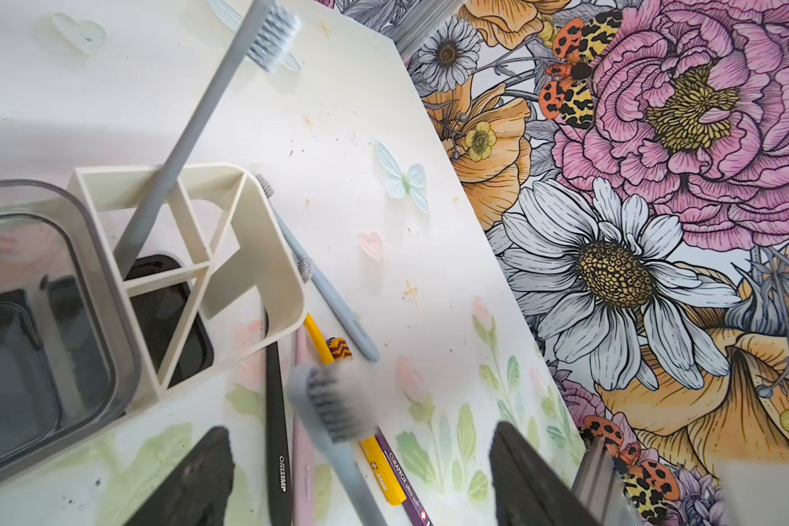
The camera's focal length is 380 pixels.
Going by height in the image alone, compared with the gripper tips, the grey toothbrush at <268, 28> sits higher.
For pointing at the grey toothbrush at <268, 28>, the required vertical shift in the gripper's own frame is up.
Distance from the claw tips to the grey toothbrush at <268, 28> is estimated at 12 centimeters.
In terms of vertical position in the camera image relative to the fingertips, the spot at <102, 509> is further down.
